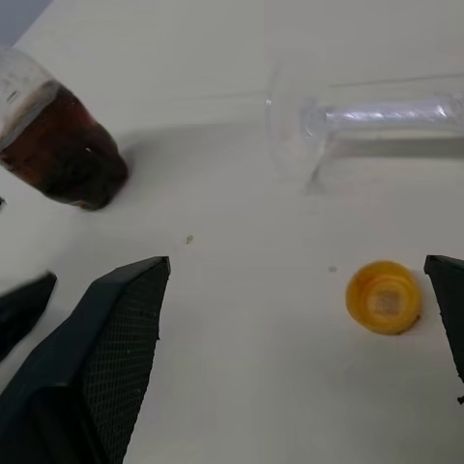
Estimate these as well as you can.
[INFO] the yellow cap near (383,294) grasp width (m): 0.031
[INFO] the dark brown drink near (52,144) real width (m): 0.085
